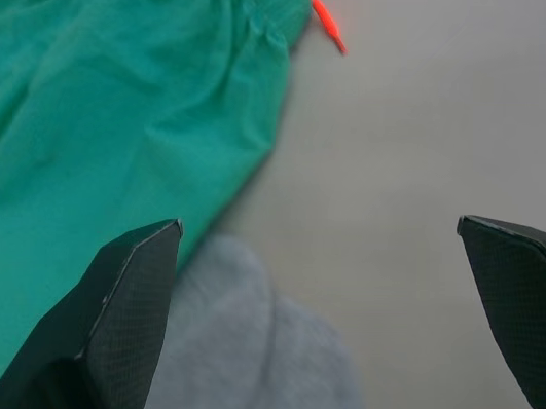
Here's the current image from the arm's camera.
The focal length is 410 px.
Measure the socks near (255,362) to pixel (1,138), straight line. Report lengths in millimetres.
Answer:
168 mm
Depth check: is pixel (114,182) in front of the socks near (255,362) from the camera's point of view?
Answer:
no
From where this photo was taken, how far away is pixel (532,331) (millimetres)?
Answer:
73 mm
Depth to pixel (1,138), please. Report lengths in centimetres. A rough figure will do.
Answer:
20 cm
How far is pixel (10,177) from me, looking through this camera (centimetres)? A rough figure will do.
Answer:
19 cm
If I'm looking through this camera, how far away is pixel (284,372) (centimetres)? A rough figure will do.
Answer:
13 cm
